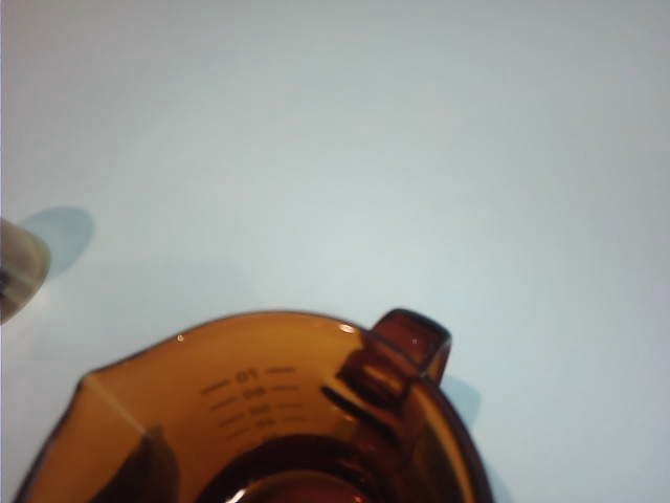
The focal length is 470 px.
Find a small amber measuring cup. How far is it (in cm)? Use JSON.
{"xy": [271, 420], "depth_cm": 9.5}
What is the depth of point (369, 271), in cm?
16.0
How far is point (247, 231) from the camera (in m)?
0.182
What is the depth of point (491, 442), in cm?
11.9
